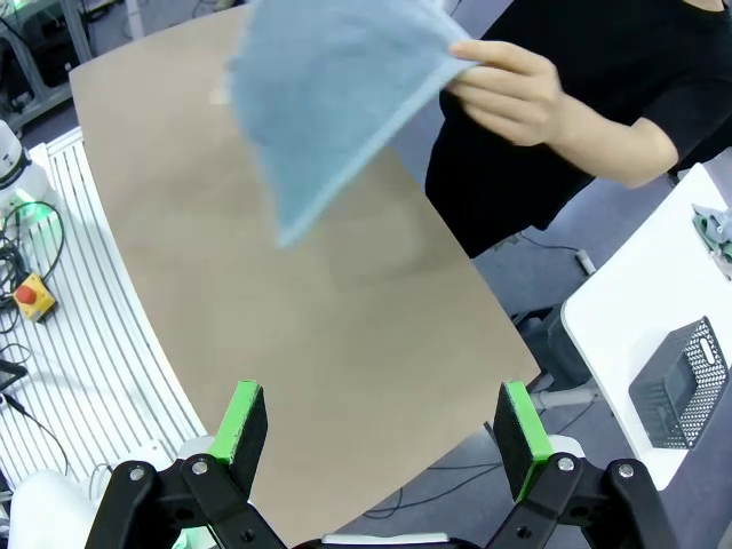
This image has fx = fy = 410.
camera to the spot at pixel (120,424) distance pls
Report lengths in m.
Answer:
Approximately 0.700 meters
Would you say the spot at pixel (440,495) or the spot at pixel (343,198) is farther from the camera?
Answer:
The spot at pixel (440,495)
i need the depth for the spot at pixel (604,429)
Report lengths in m.
Answer:
Approximately 1.770 meters
Tell me the distance from the viewpoint to the spot at pixel (62,448). Report lengths in m.
Answer:
Approximately 0.648 meters
please estimate depth for the spot at pixel (151,294)
Report lengths in m.
Answer:
Approximately 0.667 meters
Work out how far the spot at pixel (153,257) is from the camera's viewpoint. Report lengths in m.
Answer:
Approximately 0.688 meters
